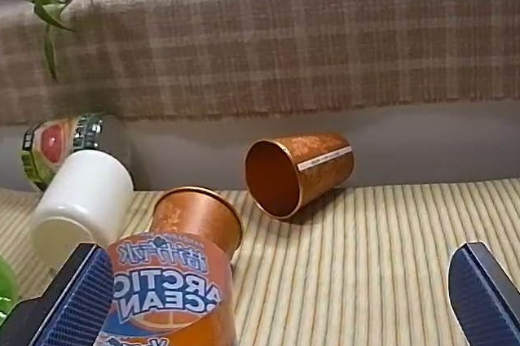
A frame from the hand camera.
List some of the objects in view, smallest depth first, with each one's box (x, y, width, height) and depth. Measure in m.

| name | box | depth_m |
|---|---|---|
| copper cup | [149, 186, 94, 75] | 0.341 |
| white plastic bottle | [29, 149, 105, 120] | 0.367 |
| copper cup | [245, 133, 110, 86] | 0.450 |

